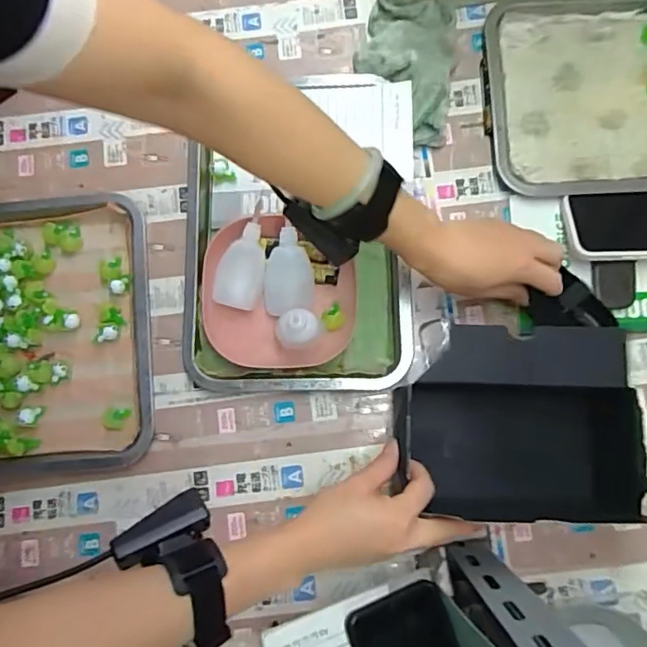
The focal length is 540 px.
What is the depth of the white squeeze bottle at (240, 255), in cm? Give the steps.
Edges: (260, 201), (243, 310)
Actual size ~ 10.4 cm
Apparent size = sqrt((260 - 243)**2 + (310 - 201)**2) = 110 px
Depth = focal length * actual size / apparent size = 540 * 10.4 / 110 = 51.1 cm
